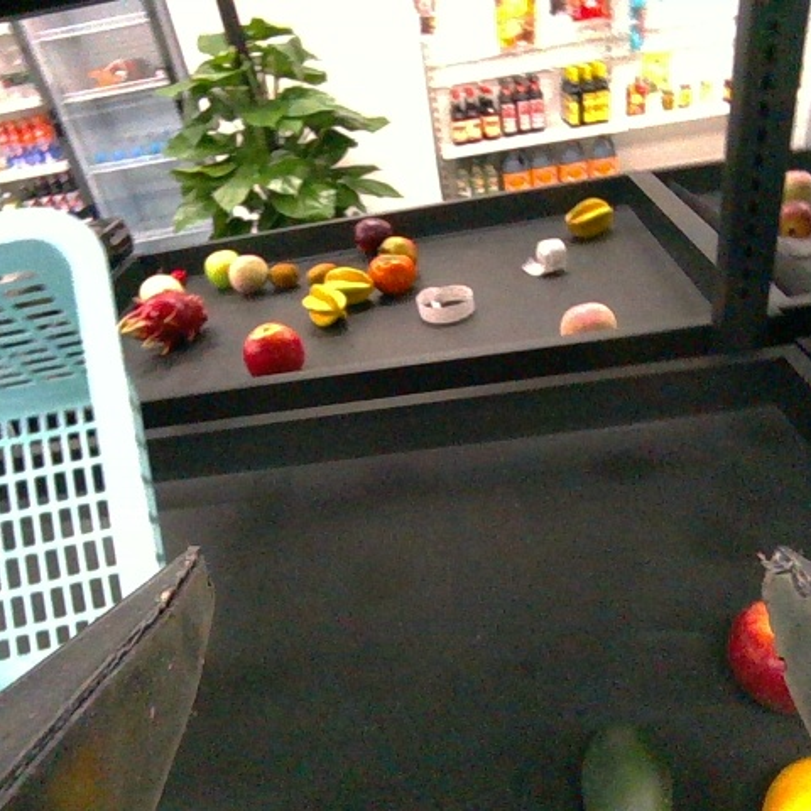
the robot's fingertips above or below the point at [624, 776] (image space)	above
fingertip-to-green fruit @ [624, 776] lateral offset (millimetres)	122 right
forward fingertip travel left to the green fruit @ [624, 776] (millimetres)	177
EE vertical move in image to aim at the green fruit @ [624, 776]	down
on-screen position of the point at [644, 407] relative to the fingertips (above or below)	above
